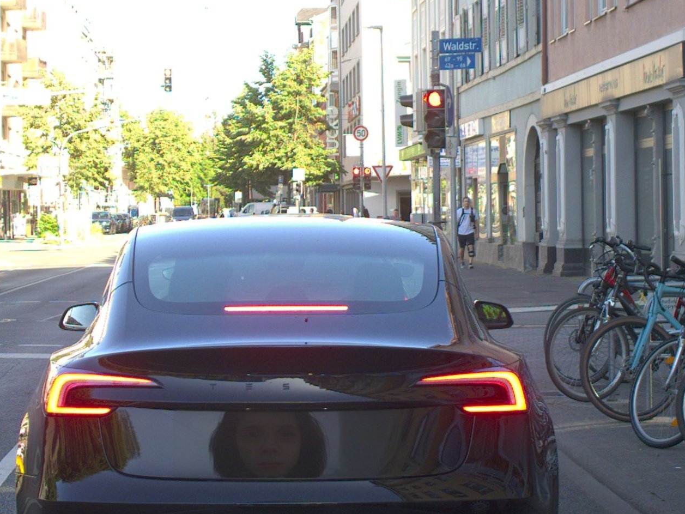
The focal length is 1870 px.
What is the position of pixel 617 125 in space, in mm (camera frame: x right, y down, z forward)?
(5171, -2449, 35221)

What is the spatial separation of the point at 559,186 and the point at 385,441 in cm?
3429

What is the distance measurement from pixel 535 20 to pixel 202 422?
3752 cm

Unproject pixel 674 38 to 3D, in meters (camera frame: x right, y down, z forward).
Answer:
(5.18, -3.39, 29.28)

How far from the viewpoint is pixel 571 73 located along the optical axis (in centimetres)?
3864

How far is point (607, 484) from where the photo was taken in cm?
998

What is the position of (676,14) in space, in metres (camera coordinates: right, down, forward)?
(5.19, -3.75, 29.22)

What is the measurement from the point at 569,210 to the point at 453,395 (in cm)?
3361

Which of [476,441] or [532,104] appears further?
[532,104]

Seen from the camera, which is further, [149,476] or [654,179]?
[654,179]

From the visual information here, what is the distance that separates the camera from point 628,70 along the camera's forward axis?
1284 inches

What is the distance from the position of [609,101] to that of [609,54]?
3.27ft

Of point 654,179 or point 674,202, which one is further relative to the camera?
point 654,179

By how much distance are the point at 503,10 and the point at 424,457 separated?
142ft

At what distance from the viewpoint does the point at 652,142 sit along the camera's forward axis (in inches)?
1278

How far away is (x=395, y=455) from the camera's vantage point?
5.74m

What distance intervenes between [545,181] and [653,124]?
10.8 metres

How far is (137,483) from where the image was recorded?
18.5 ft

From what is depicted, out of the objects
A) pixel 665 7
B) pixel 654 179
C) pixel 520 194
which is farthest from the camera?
pixel 520 194

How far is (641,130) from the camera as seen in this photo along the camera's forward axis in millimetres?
32438

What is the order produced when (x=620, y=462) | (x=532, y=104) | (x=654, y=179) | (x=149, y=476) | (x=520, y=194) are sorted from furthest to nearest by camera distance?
(x=520, y=194) > (x=532, y=104) > (x=654, y=179) > (x=620, y=462) > (x=149, y=476)

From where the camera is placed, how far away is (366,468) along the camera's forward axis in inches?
227

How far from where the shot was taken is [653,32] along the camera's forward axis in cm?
3081
